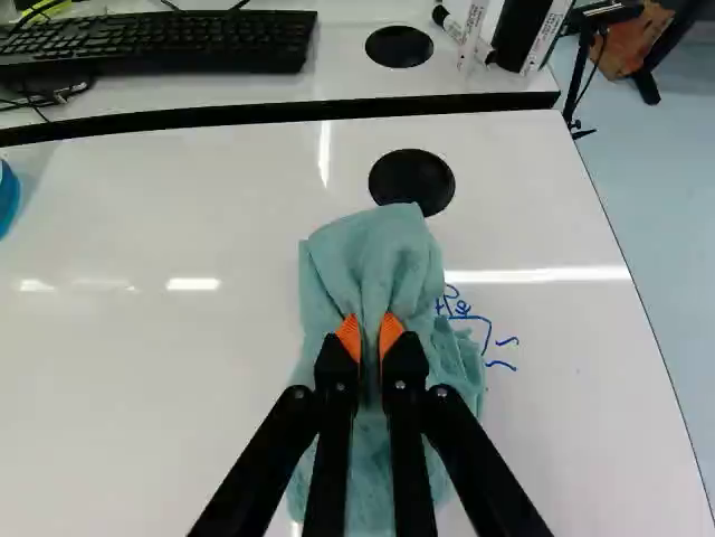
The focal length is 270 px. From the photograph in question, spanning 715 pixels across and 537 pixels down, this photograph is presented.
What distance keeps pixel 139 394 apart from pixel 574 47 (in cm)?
244.7

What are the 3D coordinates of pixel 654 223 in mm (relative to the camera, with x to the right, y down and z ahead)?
(1246, -241, 1125)

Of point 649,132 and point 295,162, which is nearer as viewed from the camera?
point 295,162

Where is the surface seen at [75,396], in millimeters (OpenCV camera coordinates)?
(-236, 95, 208)

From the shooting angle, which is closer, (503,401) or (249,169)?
(503,401)

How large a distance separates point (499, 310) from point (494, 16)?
0.443 m

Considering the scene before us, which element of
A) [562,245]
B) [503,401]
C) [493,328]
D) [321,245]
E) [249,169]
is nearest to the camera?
[321,245]

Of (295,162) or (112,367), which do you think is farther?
(295,162)

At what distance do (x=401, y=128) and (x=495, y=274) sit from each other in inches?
7.80

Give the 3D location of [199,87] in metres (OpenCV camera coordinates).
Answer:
(-0.212, -0.241, 0.332)

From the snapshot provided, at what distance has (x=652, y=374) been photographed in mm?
210

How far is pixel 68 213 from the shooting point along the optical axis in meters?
0.272

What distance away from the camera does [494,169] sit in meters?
0.285

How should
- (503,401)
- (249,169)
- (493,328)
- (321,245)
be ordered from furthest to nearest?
(249,169) → (493,328) → (503,401) → (321,245)

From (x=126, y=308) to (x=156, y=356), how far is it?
0.186 feet

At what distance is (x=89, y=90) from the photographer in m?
0.334

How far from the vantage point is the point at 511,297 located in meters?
0.235

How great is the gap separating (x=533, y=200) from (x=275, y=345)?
284mm

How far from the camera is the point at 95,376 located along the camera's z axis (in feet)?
0.703

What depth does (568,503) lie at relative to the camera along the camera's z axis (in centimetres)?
18.1

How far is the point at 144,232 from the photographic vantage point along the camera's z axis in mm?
263

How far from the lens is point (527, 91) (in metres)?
0.319

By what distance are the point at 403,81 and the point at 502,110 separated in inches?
5.02
